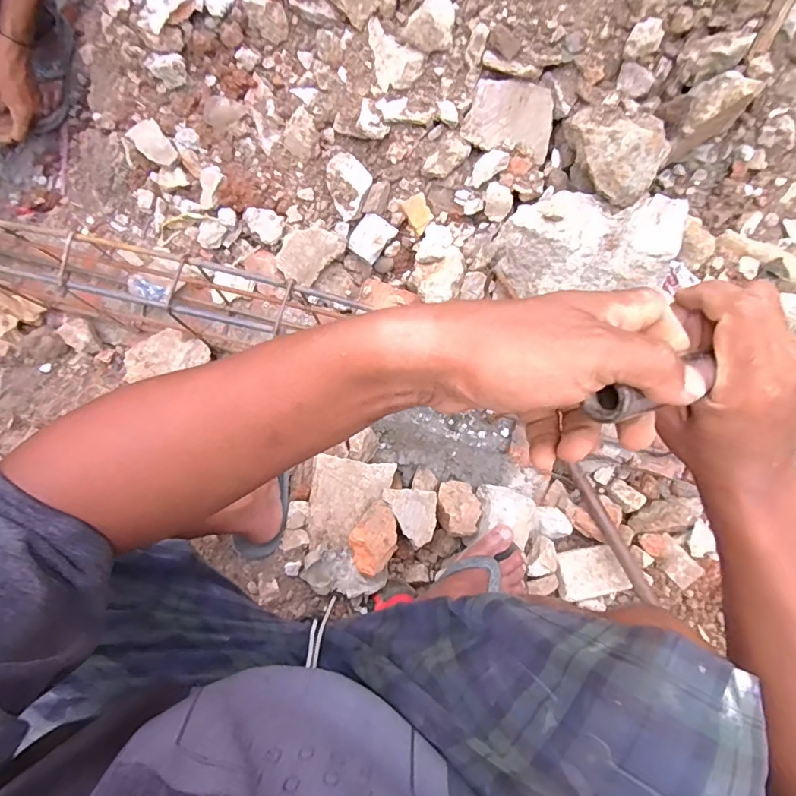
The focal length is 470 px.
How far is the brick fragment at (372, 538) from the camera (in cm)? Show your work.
Edge pixels: (374, 502), (374, 577)
True span ≈ 10.7 cm
Span in pixels = 577 - 502 = 75 px
Distance = focal length × true span / span in pixels = 470 × 10.7 / 75 = 67.1 cm
